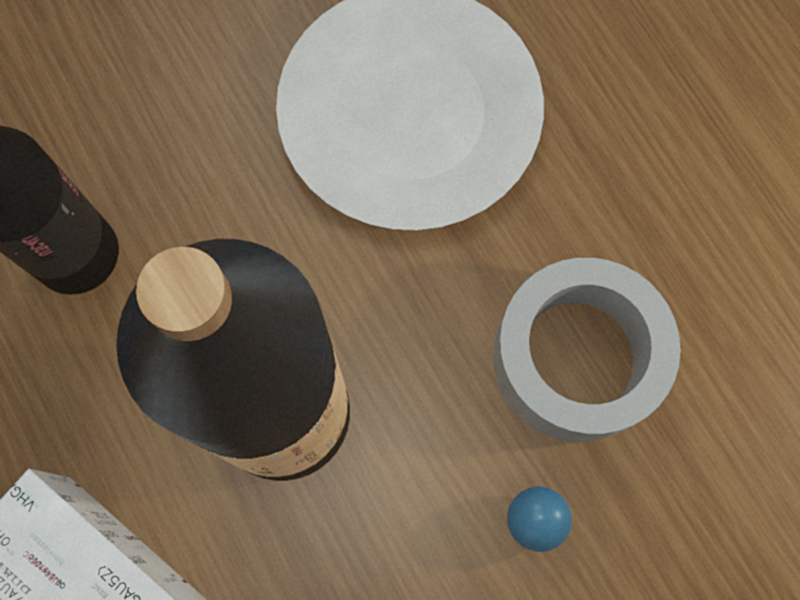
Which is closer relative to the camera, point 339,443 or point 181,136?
point 339,443

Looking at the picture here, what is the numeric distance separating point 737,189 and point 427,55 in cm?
23.8

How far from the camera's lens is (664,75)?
69.3 centimetres

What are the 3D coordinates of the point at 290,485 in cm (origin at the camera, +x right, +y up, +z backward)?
(-7.1, -12.0, -61.9)

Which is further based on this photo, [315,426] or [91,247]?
[91,247]

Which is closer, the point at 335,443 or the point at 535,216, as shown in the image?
the point at 335,443

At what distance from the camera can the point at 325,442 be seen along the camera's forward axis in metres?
0.55

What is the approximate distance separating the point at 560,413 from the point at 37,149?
1.104 feet

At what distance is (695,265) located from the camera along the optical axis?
2.157 ft

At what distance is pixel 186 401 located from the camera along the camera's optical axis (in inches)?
14.80

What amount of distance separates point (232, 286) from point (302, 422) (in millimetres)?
106

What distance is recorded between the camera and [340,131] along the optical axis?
2.222 ft

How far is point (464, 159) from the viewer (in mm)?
672

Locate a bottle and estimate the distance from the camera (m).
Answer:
(235, 357), 0.361 m

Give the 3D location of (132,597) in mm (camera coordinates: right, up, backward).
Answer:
(-148, -164, -531)

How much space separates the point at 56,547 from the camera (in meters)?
0.54

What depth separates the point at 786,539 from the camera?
2.008ft

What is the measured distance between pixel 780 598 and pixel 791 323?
0.587ft
